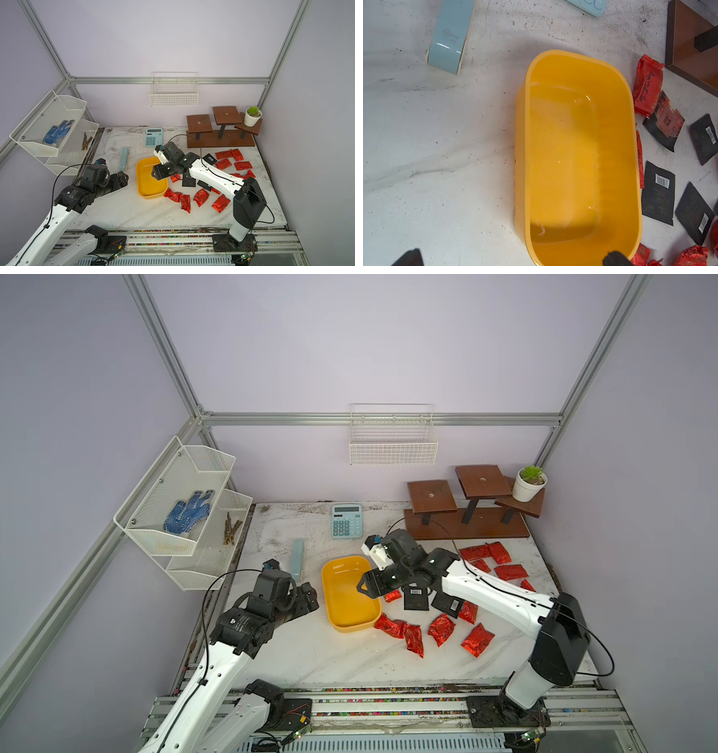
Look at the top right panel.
Say the depth of the yellow box at pixel (578, 165). Roughly is fine. Say it as you would aloud. Answer: Three hundred thirty-one millimetres.
Please report the distance between the lens and point (427, 203). Roughly is fine. Say it as you would aloud. Answer: Two hundred twenty-eight millimetres.
Can you estimate how far point (429, 93) is from the yellow box at pixel (578, 165)? Roughly is fine. Say it as you would aloud. Answer: Two hundred twenty-eight millimetres.
